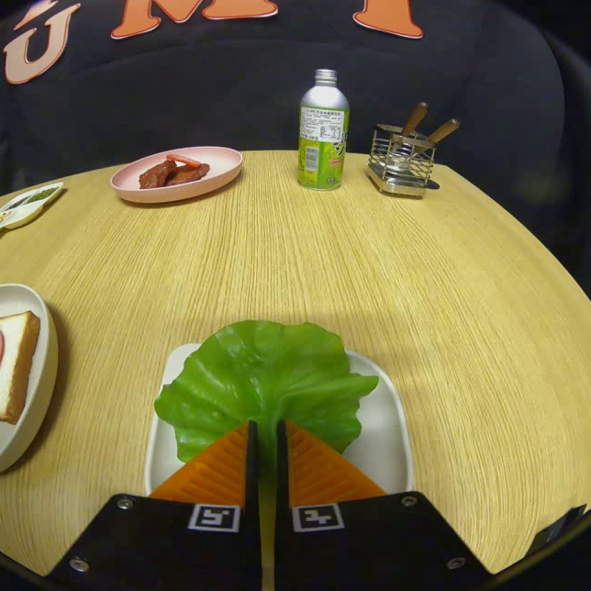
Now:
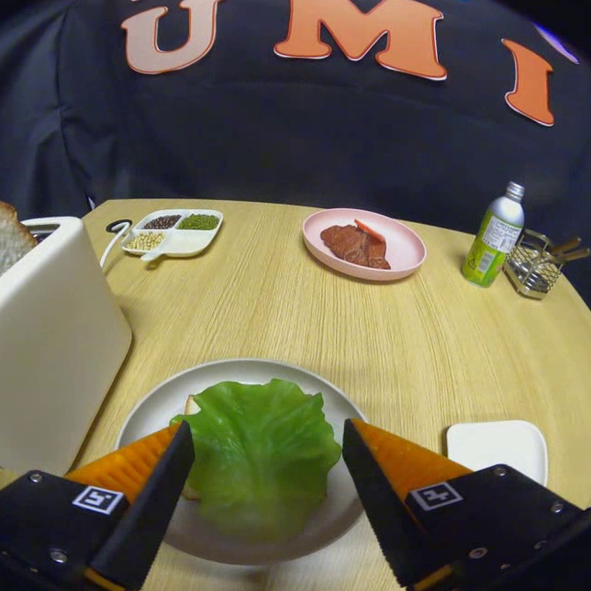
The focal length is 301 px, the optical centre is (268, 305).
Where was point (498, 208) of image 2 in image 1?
[307, 97]
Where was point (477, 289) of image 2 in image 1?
[314, 193]
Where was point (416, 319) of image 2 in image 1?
[201, 230]
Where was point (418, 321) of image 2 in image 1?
[203, 231]
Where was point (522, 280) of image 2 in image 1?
[384, 177]
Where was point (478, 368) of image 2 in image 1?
[273, 270]
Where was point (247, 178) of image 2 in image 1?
[105, 148]
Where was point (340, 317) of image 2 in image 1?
[113, 243]
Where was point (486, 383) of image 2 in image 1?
[282, 286]
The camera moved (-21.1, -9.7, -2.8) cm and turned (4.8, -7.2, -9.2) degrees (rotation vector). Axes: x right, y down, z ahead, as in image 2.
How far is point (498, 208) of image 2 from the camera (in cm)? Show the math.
In image 1: (307, 97)
Lens distortion: too large to triangulate
Depth by eye ~ 32.9 cm
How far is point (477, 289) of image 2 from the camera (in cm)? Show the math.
In image 1: (314, 193)
Lens distortion: too large to triangulate
Depth by eye ~ 41.6 cm
